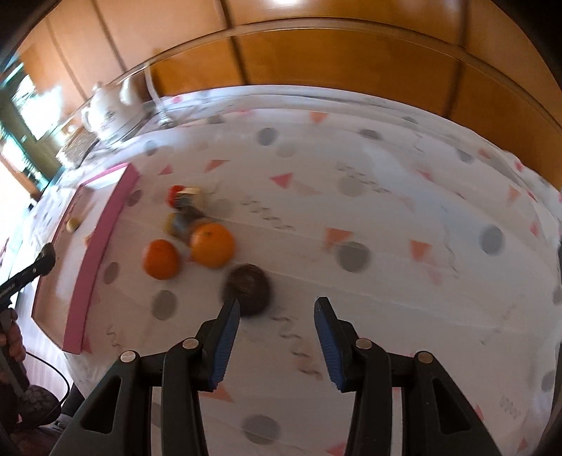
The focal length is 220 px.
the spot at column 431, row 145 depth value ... 0.20 meters.
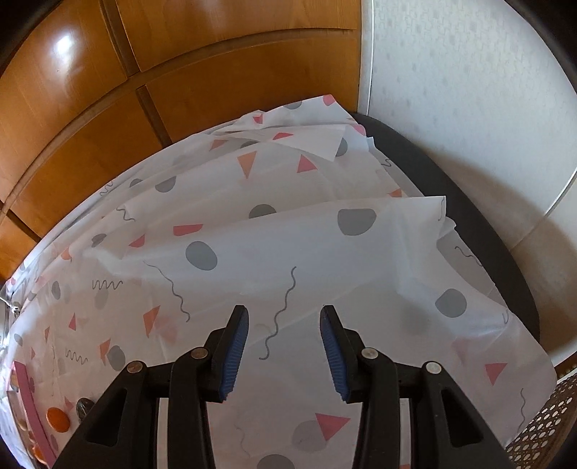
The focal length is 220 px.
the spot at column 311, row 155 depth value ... 0.25 meters.
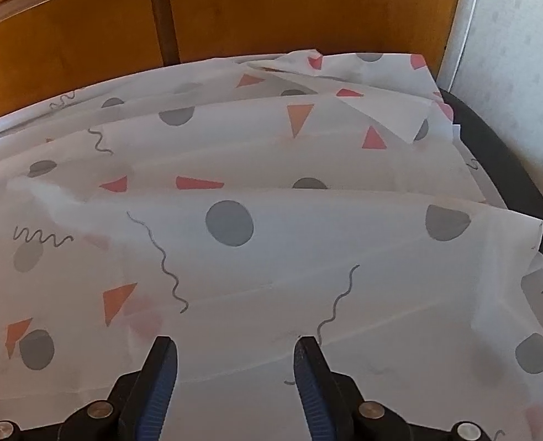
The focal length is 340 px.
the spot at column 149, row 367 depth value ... 0.09 meters.
